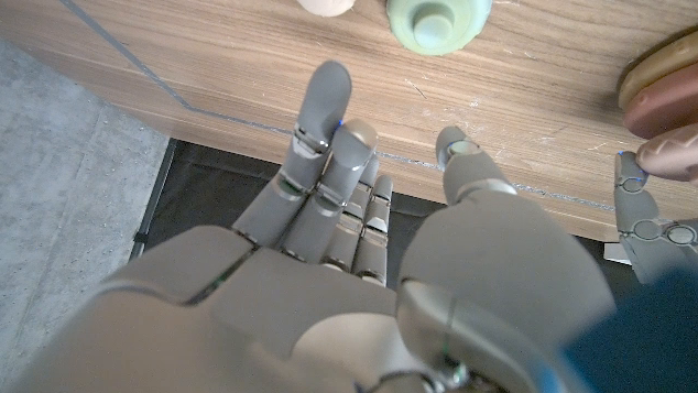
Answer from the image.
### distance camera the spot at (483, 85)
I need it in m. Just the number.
0.230

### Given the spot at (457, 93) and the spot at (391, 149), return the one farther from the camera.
spot at (391, 149)

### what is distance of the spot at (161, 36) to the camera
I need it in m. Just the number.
0.279

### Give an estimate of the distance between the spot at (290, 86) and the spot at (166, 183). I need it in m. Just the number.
0.601

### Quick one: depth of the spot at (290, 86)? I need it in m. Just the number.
0.311

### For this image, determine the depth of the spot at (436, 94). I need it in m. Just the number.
0.259

